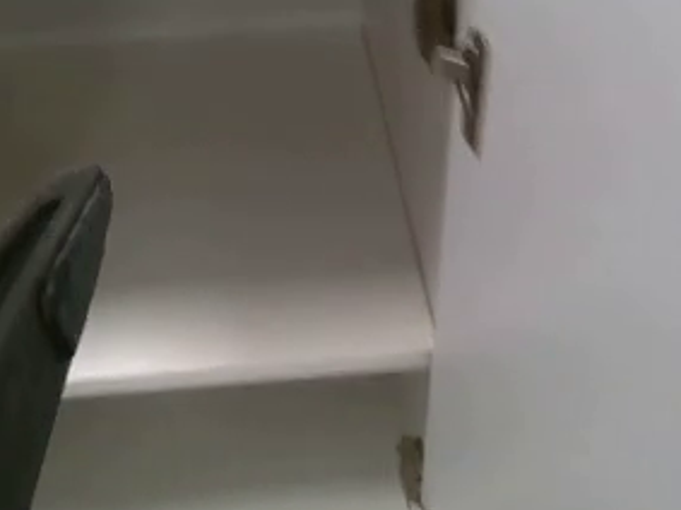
Q1. Which is farther away in this picture, the spot at pixel (54, 20) or the spot at pixel (287, 220)?
A1. Of the spot at pixel (54, 20) and the spot at pixel (287, 220), the camera is farther from the spot at pixel (54, 20).

Q2. Work out how far the spot at pixel (196, 374) is from the camera's viewpoint.
A2. The camera is separated from the spot at pixel (196, 374) by 51.5 cm.

Q3. Let me know the depth of the spot at pixel (648, 352).
A3. The camera sees the spot at pixel (648, 352) at a depth of 23.2 cm.

Q4. I want the one farther from the camera, the spot at pixel (405, 135) or the spot at pixel (631, 44).
A4. Of the spot at pixel (405, 135) and the spot at pixel (631, 44), the more remote from the camera is the spot at pixel (405, 135).

Q5. Quick one: depth of the spot at pixel (181, 311)?
A5. The depth of the spot at pixel (181, 311) is 54.8 cm.

